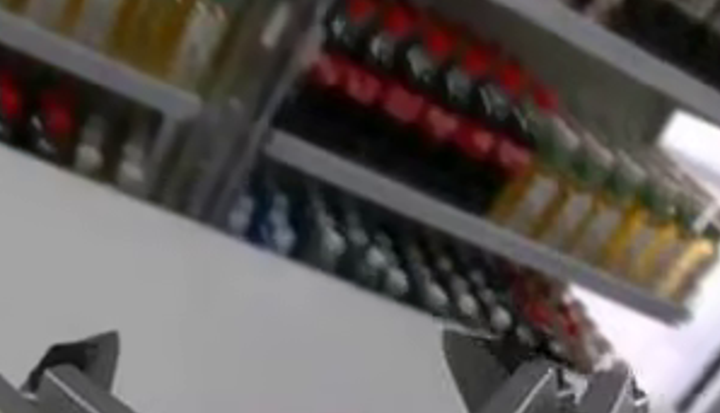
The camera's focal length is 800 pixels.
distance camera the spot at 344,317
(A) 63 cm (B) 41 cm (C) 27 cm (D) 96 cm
A
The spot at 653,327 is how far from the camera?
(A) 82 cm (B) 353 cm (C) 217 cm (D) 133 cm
C
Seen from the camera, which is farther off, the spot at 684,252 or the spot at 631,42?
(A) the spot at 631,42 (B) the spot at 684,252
B
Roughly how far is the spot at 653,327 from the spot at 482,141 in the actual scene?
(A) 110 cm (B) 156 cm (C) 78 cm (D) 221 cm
A
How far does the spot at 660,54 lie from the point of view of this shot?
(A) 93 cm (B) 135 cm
B
